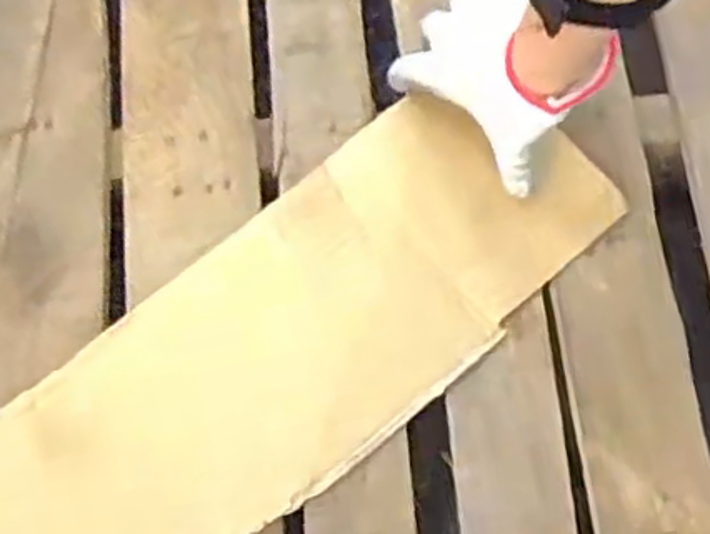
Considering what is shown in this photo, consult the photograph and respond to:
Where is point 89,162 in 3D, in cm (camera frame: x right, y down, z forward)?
(-17.0, -6.6, 63.0)

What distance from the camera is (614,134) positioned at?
62.2 centimetres

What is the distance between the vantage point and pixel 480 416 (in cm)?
56.2

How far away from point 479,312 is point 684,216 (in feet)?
0.516

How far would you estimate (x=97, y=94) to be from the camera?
2.132ft

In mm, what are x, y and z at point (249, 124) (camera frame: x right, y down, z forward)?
(-69, -92, 637)

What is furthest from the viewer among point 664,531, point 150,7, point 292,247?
point 150,7

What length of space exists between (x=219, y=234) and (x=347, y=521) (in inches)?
7.76

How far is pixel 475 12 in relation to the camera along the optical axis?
57.5cm

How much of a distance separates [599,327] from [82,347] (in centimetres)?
31.1

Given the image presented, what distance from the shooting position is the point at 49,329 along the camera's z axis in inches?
23.20

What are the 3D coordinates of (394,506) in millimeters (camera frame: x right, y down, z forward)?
(23, 140, 550)

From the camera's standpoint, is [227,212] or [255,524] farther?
[227,212]

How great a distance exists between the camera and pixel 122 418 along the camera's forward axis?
55.5 centimetres

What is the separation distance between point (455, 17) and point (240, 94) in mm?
153

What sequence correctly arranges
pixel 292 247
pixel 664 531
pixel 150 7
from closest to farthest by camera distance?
pixel 664 531
pixel 292 247
pixel 150 7

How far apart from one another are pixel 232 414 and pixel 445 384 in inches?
5.02

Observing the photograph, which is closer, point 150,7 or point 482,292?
point 482,292

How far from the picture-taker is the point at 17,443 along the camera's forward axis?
55.0cm

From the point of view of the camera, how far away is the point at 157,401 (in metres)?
0.559

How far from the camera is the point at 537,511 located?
543 mm

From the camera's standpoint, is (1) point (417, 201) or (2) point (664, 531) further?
(1) point (417, 201)

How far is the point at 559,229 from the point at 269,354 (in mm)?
196
